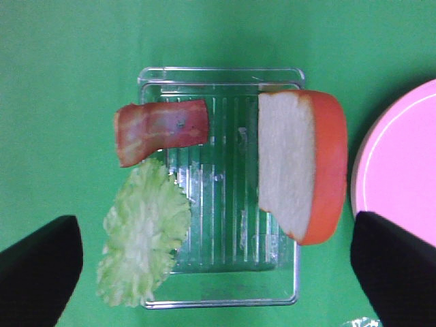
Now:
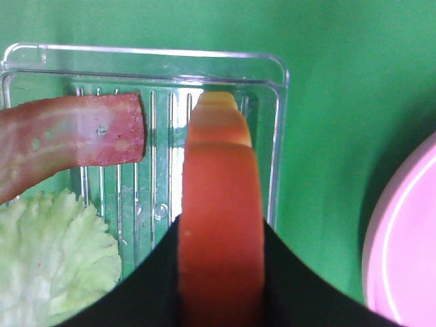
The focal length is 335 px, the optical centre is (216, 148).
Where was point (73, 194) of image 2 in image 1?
[164, 166]
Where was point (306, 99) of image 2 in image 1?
hidden
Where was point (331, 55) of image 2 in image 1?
[323, 73]
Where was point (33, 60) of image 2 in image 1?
[158, 77]
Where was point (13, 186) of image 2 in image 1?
[144, 152]
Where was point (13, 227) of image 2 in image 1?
[145, 177]
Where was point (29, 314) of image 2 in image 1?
[145, 241]
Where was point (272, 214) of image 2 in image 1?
hidden
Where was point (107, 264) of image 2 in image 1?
[181, 218]
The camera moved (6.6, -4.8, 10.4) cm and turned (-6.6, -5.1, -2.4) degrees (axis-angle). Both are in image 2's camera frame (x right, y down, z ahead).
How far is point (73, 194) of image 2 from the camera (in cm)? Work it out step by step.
Same point in image 1: (164, 166)
Lens distortion: small
Without the rotation = (164, 166) rotated by (6.6, 5.1, 2.4) degrees = (194, 126)
Disparity in x = 194 - 73 = 121 px
Pixels from centre = 194 - 216 = -22 px
Depth = (focal length · move right - pixels from centre · move ahead) / disparity = (335 · 6.6 - (-22) · 10.4) / 121 = (2211 - (-228.8)) / 121 = 2439.8 / 121 = 20.2 cm
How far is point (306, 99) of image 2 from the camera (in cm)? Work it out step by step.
Same point in image 1: hidden, so can't triangulate
Depth ≈ 19.7 cm
